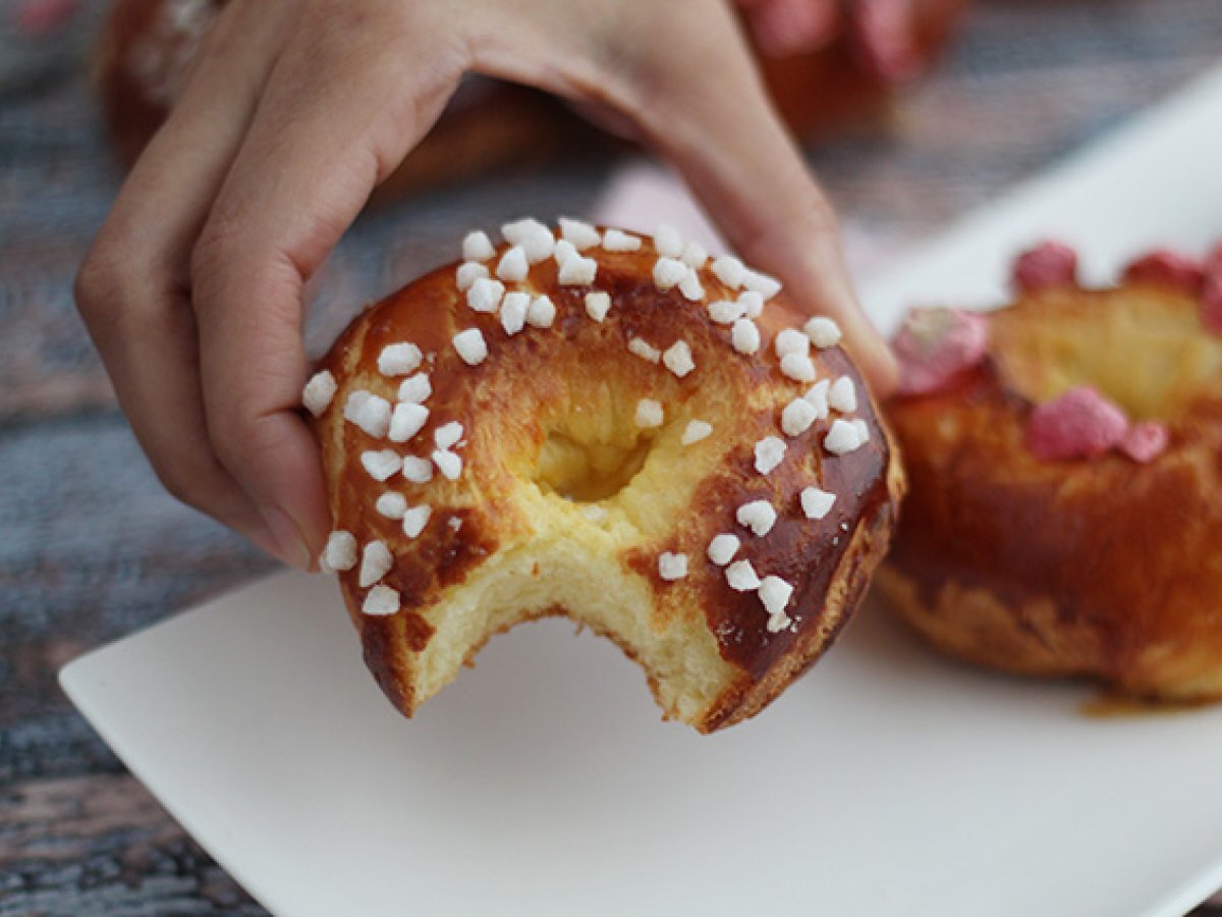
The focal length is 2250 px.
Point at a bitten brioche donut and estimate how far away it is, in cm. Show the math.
Position in the image: (603, 465)
Edges: (314, 421), (891, 508)
Size in the image = sqrt((891 - 314)^2 + (508 - 421)^2) = 584 px
Real size: about 8.3 cm
Depth = focal length * real size / size in the image = 2250 * 8.3 / 584 = 32.0 cm
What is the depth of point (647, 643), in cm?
32.0
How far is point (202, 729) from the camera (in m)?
0.35
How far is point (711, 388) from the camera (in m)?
0.33
